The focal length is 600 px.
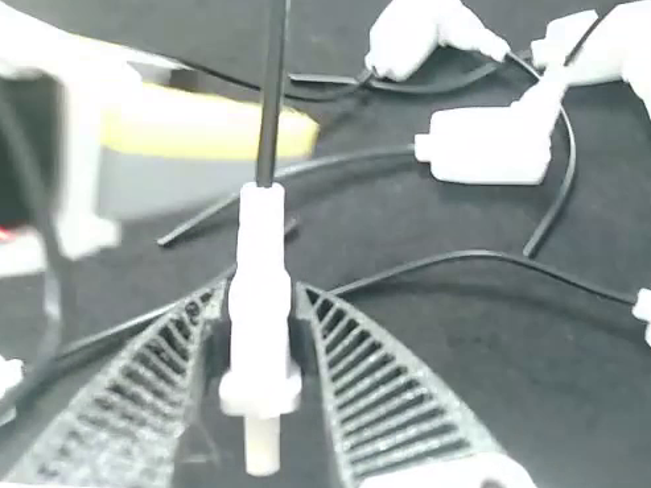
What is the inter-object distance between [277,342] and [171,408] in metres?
0.027

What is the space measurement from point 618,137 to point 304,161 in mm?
148

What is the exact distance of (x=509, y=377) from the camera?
0.230 metres

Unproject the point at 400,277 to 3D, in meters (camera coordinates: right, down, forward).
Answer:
(0.032, 0.014, 0.256)

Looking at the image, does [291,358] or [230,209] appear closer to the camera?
[291,358]

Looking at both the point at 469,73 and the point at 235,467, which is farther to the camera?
the point at 469,73

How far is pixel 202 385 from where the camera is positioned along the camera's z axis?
10.2cm

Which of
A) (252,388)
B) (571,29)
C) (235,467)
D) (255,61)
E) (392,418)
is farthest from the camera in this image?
(255,61)

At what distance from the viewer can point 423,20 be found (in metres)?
0.303

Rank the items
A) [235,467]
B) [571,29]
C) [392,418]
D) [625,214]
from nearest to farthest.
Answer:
[392,418] → [235,467] → [625,214] → [571,29]

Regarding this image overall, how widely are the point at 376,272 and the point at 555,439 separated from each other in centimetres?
9.1

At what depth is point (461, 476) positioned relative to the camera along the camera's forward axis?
0.265 ft

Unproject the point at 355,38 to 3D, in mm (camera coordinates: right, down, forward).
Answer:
(17, -117, 338)

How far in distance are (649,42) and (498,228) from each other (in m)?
0.114

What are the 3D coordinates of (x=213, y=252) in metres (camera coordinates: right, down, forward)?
(-0.051, 0.004, 0.269)

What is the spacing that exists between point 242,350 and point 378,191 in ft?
0.579

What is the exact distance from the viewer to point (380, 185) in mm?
282

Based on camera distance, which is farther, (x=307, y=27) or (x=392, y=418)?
(x=307, y=27)

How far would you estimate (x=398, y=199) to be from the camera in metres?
0.276

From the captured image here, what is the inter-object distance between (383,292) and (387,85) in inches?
4.74

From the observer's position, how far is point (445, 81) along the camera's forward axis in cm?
31.4

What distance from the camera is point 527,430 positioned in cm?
22.0

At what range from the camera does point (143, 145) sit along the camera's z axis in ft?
0.439
